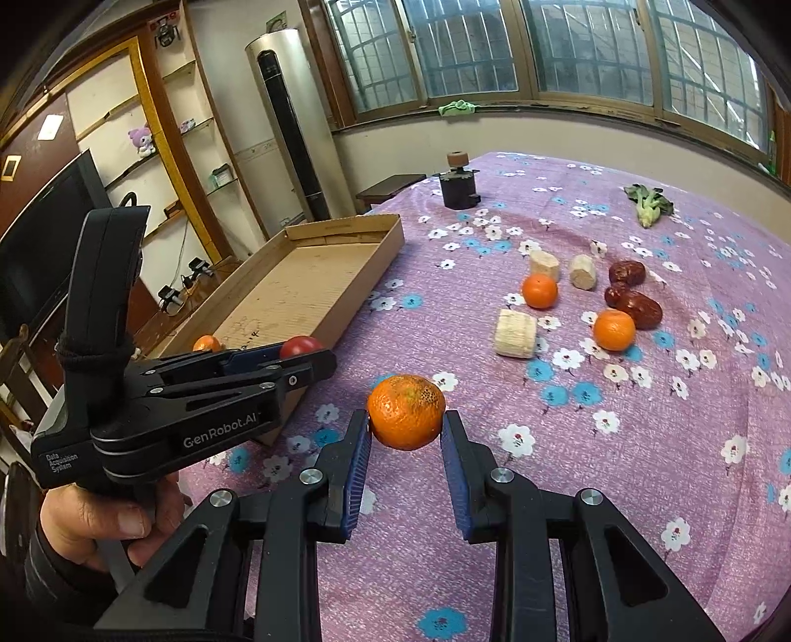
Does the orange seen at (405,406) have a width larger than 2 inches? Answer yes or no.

no

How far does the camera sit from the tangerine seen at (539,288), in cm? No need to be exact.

25 centimetres

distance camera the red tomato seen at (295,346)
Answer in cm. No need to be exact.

18 centimetres

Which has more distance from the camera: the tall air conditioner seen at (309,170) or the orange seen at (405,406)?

the tall air conditioner

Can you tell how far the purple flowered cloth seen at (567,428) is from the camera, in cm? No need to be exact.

17 centimetres

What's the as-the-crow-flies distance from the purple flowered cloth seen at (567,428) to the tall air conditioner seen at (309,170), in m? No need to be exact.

1.99 metres

